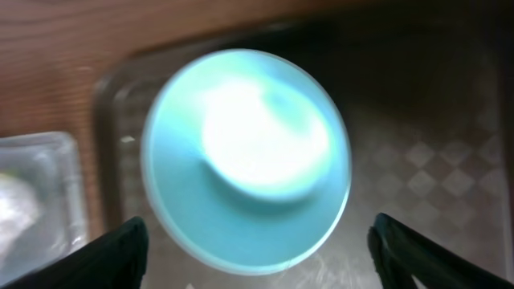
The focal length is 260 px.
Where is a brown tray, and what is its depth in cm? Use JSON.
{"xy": [398, 61], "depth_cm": 15.3}
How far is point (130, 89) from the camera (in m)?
0.223
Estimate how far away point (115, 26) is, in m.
0.227
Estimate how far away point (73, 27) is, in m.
0.246
